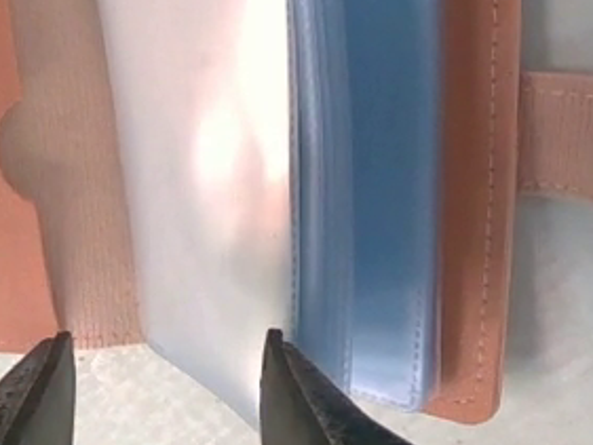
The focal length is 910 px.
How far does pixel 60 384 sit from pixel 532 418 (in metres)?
0.095

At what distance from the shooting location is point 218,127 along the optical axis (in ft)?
0.516

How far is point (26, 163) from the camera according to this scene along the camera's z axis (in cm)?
18.2

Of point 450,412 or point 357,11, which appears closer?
point 357,11

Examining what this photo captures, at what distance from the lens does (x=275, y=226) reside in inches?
6.02

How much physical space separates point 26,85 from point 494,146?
8.9 centimetres

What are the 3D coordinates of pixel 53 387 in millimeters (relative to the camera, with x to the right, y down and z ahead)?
(-33, 22, 119)

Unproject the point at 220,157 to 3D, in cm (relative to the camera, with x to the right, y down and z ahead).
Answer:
(-1.4, -1.1, 15.8)

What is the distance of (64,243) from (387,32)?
84 mm

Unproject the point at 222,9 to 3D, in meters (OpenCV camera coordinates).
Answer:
(-0.013, -0.035, 0.150)

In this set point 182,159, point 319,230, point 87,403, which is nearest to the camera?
point 319,230

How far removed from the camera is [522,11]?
0.153 m

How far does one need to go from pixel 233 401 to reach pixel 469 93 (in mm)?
74

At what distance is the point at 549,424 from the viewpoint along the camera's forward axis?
177mm

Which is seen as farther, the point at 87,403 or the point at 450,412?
the point at 87,403

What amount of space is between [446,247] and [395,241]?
0.033 feet

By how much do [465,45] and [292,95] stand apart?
2.9 centimetres

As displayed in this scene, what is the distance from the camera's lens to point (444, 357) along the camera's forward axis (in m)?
0.170

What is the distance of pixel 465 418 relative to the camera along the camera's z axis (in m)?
0.175

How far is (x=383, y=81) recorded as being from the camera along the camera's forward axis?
0.150m

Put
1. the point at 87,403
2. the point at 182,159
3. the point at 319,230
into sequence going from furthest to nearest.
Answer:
the point at 87,403
the point at 182,159
the point at 319,230

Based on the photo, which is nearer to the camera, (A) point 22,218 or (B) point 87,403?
(A) point 22,218

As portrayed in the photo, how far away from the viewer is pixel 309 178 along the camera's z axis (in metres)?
0.145
